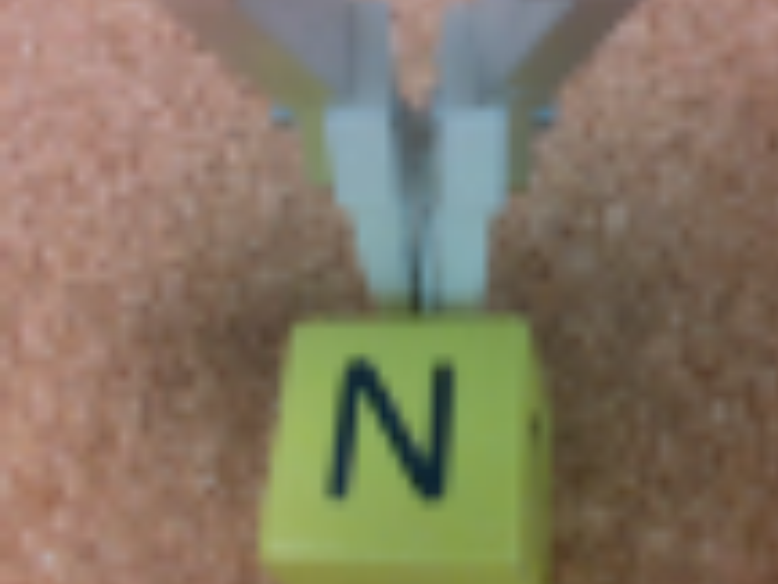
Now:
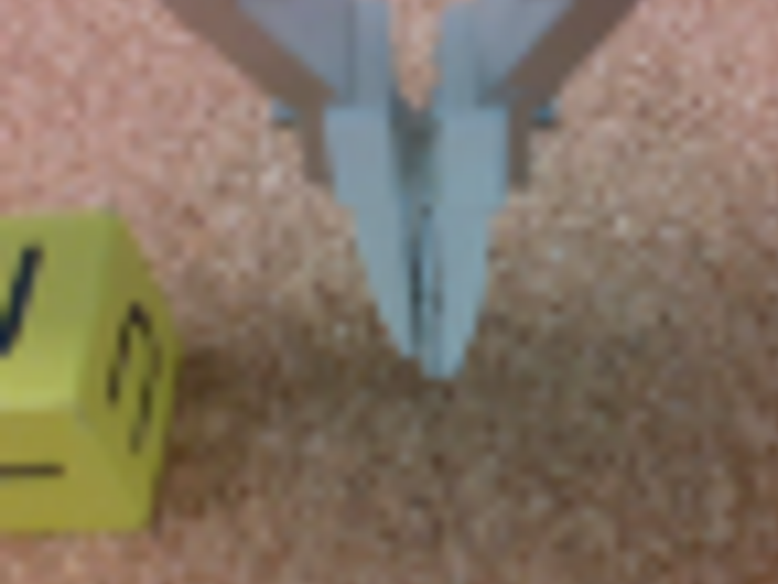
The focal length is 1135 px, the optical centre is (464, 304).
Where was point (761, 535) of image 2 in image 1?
out of view
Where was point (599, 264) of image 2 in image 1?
out of view
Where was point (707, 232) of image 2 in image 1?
out of view
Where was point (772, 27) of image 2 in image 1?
out of view
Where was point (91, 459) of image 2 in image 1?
out of view
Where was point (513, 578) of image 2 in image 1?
out of view
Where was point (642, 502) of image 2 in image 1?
out of view
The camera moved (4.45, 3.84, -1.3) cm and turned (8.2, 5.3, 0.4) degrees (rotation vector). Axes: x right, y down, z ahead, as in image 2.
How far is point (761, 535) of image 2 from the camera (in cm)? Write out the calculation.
Match in image 1: out of view, so can't triangulate
Depth by eye ≈ 16.5 cm
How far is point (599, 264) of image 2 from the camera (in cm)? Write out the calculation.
Match in image 1: out of view, so can't triangulate
Depth by eye ≈ 19.9 cm
